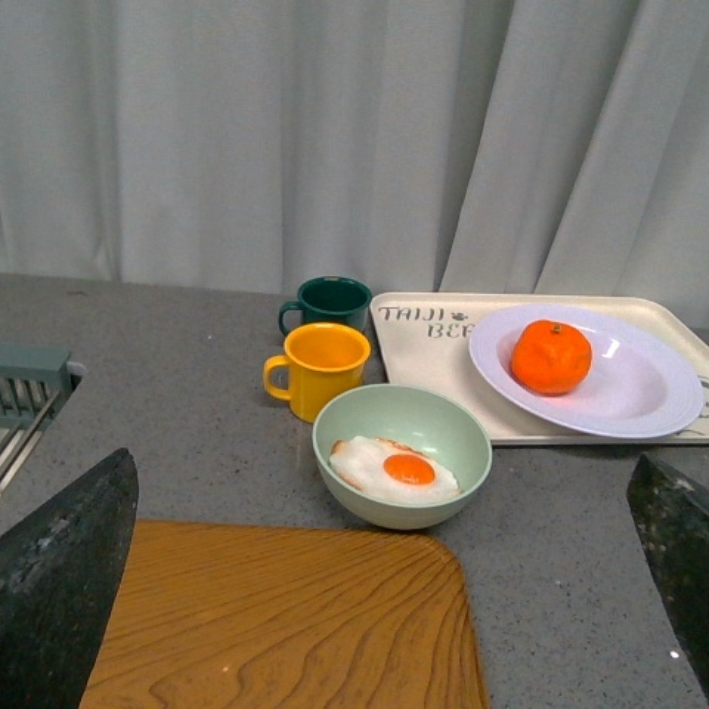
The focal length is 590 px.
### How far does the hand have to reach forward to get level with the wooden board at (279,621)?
0.159 m

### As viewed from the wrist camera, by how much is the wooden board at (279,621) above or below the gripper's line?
down 0.257 m

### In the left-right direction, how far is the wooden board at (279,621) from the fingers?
left 0.038 m

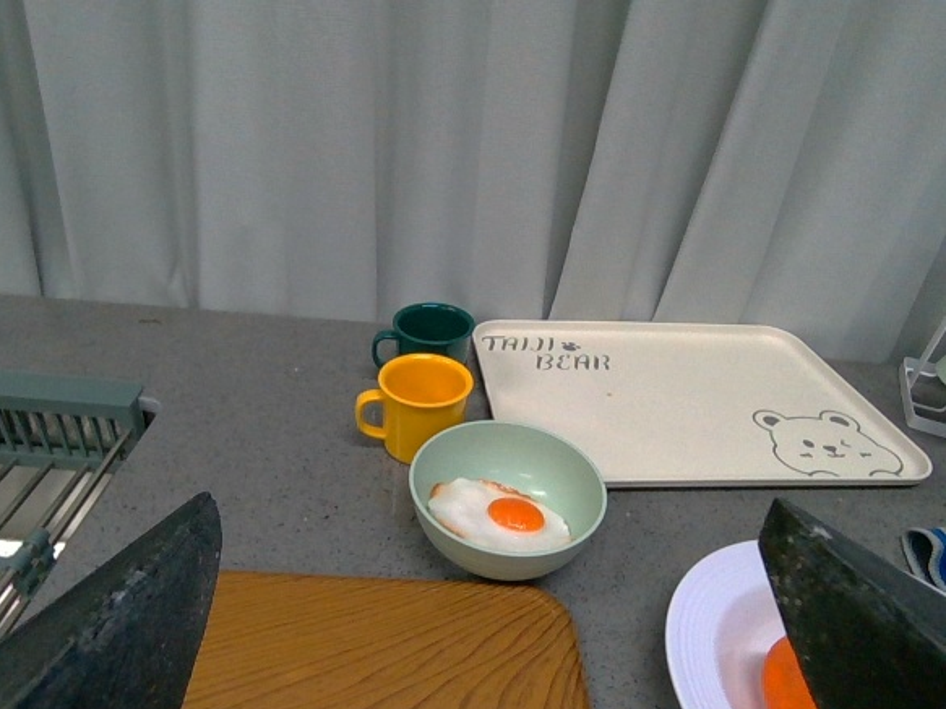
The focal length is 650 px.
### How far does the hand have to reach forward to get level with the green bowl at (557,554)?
0.222 m

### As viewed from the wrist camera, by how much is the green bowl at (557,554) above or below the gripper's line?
down 0.218 m

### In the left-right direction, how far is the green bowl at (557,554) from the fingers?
right 0.072 m

